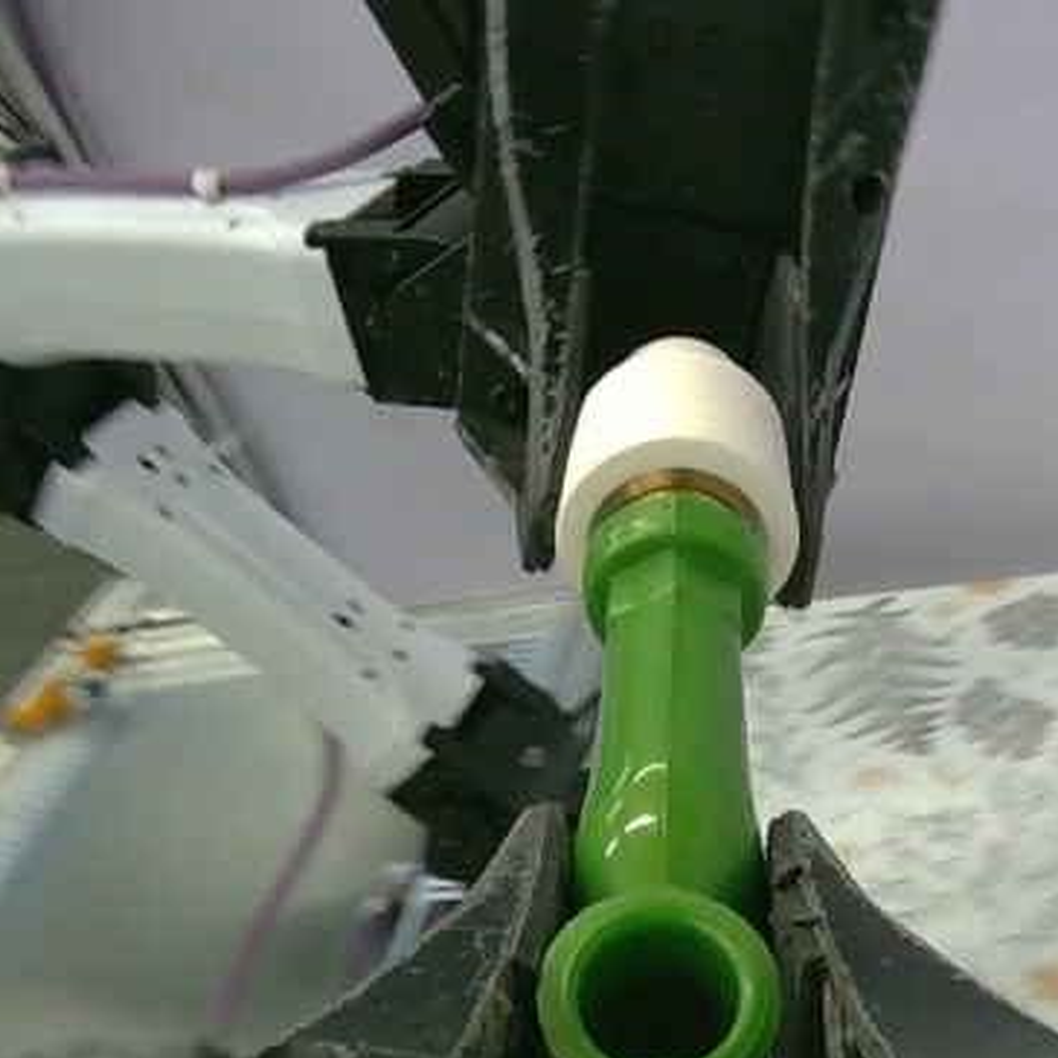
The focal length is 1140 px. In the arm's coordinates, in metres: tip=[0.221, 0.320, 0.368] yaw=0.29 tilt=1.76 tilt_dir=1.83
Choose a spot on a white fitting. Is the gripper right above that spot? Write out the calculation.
White fitting: pixel (678, 408)
Spot straight below the gripper: (673, 835)
Gap right in the image: about 0.007 m
Gap up in the image: about 0.055 m
Image right, in the arm's axes = (cos(yaw), sin(yaw)) = (cos(0.29), sin(0.29)) = (0.958, 0.286)
Image up, in the arm's axes = (-sin(yaw), cos(yaw)) = (-0.286, 0.958)
Move = gap right * image right + gap up * image up = 0.007 * (0.958, 0.286) + 0.055 * (-0.286, 0.958) = (-0.009, 0.055) m
New position = tip + move = (0.221, 0.320) + (-0.009, 0.055) = (0.212, 0.375) m
Distance to move = sqrt((-0.009)^2 + 0.055^2) = 0.056 m
Lined up (within 0.02 m)? 0.056 >= 0.02, so no
